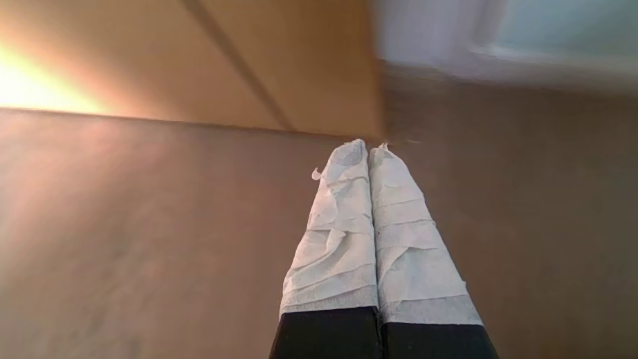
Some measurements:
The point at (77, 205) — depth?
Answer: I'd say 82.8 centimeters.
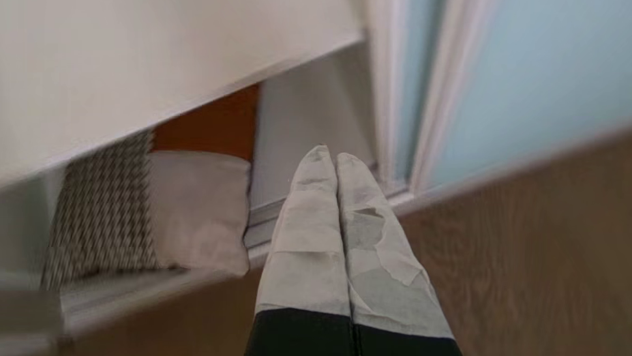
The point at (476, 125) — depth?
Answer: I'd say 62.7 centimeters.
